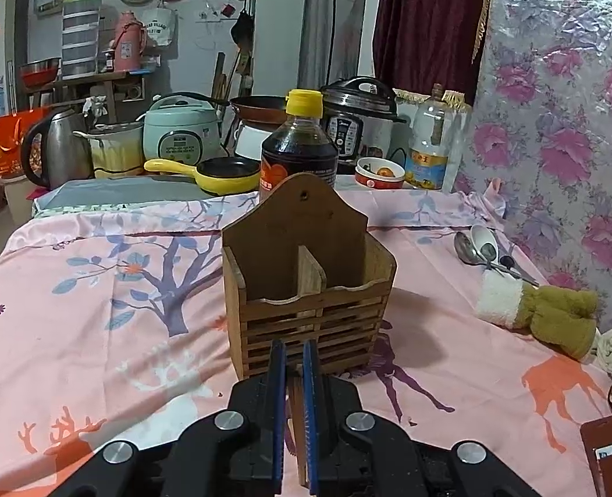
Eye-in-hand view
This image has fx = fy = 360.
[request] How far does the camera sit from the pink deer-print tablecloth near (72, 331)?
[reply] 354 millimetres or so.
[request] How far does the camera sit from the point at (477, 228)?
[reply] 652 millimetres or so.
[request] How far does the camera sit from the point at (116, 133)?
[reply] 814 millimetres or so.
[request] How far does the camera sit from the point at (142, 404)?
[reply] 290 millimetres or so.
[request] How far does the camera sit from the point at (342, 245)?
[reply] 350 millimetres or so.
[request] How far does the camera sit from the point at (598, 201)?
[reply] 472 millimetres or so.
